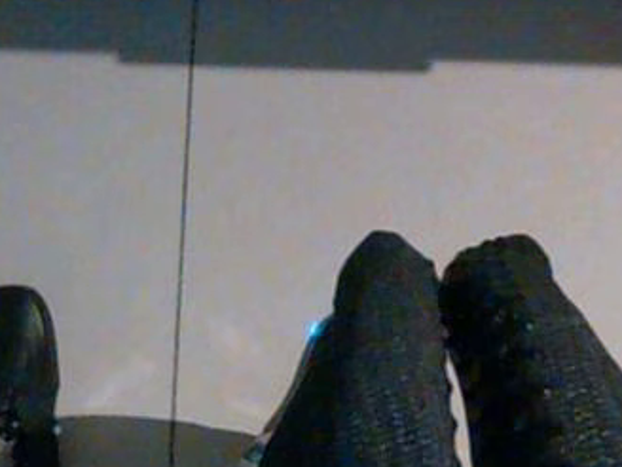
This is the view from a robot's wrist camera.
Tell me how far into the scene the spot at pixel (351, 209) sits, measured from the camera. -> 64.7 centimetres
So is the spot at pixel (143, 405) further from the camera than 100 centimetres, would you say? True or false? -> False
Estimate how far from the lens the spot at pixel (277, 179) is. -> 65.4 centimetres
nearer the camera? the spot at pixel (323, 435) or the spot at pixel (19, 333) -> The spot at pixel (323, 435)
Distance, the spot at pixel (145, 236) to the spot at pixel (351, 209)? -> 18.1 centimetres
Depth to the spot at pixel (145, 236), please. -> 67.7 centimetres
